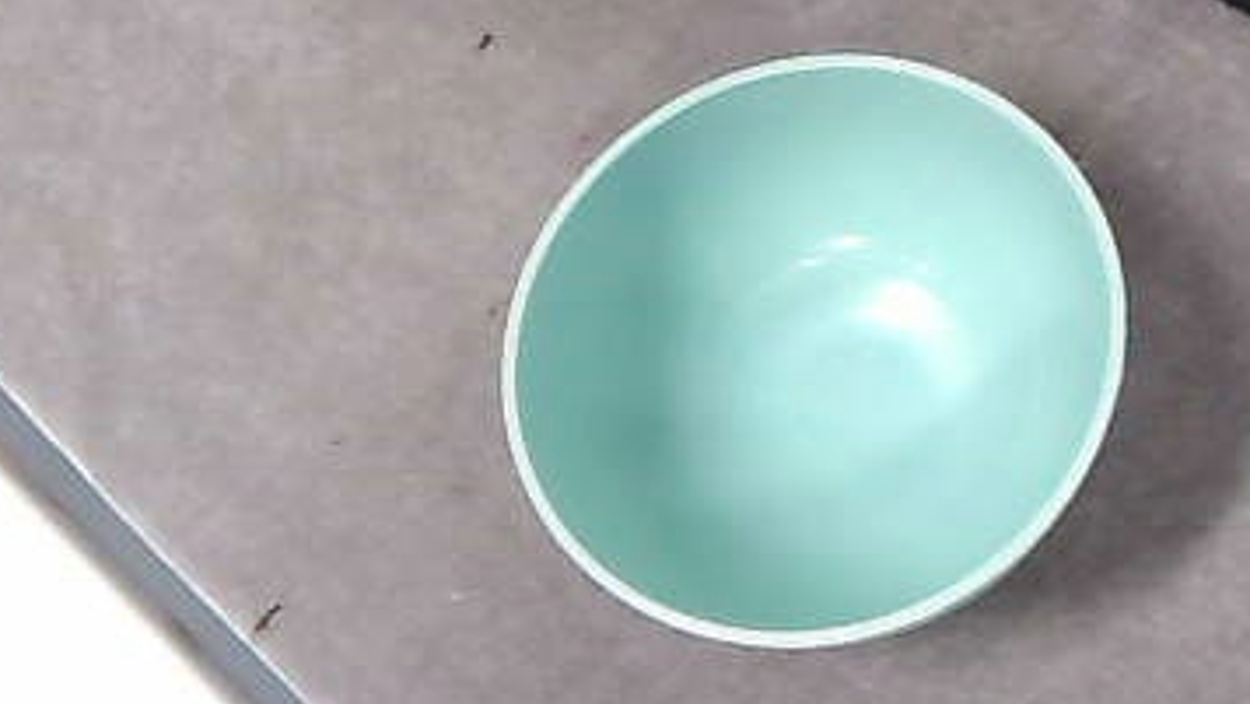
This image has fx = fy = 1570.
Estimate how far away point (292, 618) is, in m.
0.376
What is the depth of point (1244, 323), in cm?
32.9
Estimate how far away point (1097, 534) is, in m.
0.325
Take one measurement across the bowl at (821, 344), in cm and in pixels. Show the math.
Physical span: about 12.4 cm
Edges: (589, 579), (1043, 126)
Apparent span = sqrt((1043 - 589)^2 + (579 - 126)^2) = 641 px
